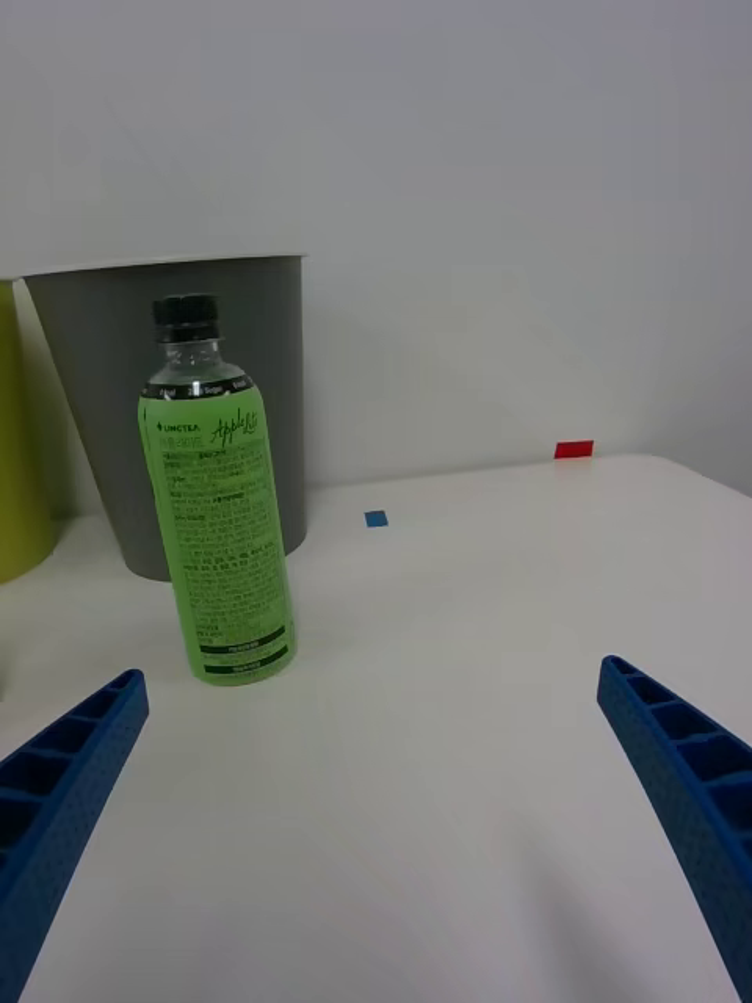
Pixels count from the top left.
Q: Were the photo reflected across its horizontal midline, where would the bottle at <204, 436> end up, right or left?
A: Left
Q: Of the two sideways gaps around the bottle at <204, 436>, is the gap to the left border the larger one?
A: No
